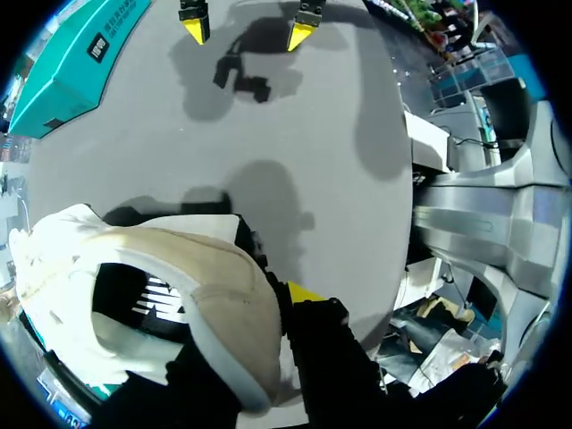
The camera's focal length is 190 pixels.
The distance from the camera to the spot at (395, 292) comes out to 33.5 cm.
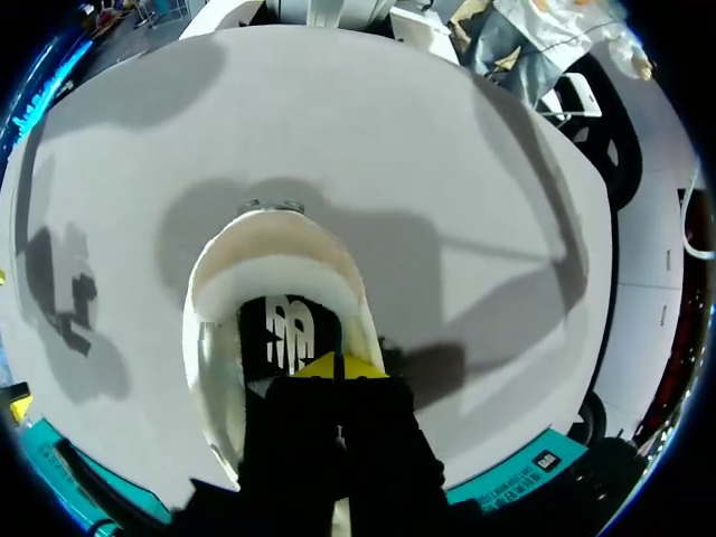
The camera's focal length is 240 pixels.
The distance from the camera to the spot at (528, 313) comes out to 22.9 cm.
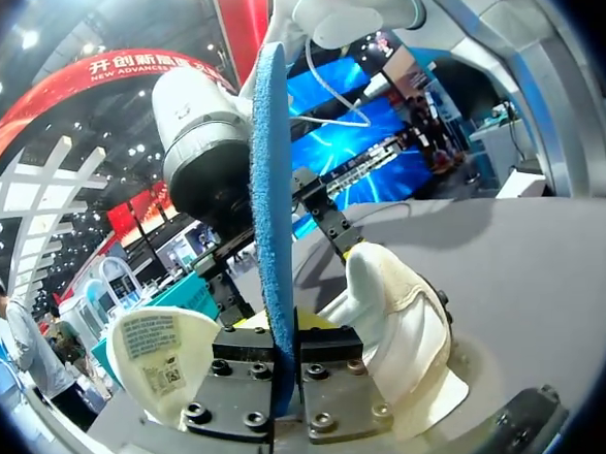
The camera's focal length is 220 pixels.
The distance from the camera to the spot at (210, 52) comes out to 341.9 cm.
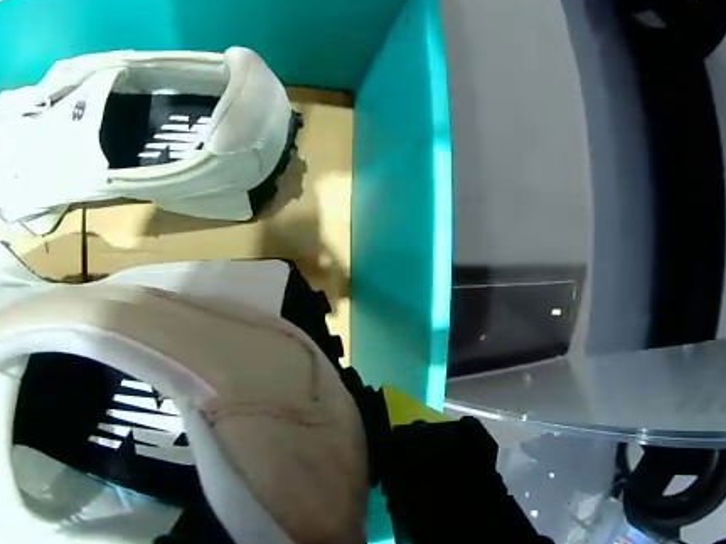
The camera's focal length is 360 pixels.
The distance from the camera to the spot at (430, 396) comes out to 14.5 cm.
